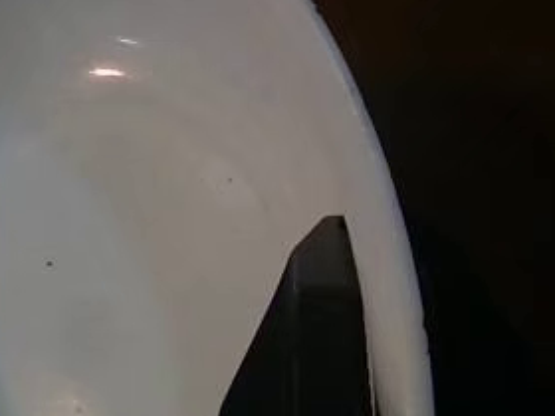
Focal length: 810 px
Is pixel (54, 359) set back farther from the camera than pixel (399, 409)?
Yes.
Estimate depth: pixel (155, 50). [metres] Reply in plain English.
The camera is separated from pixel (155, 50) by 0.125m.
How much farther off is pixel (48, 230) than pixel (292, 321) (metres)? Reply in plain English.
How much farther pixel (48, 230) is than pixel (292, 321) from the camera: 0.068m.
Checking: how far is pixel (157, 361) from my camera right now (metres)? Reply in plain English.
In this image, the depth of pixel (157, 361) is roughly 0.134m.
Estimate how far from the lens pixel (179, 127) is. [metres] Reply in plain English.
From where the picture was taken, pixel (179, 127) is about 0.126m away.
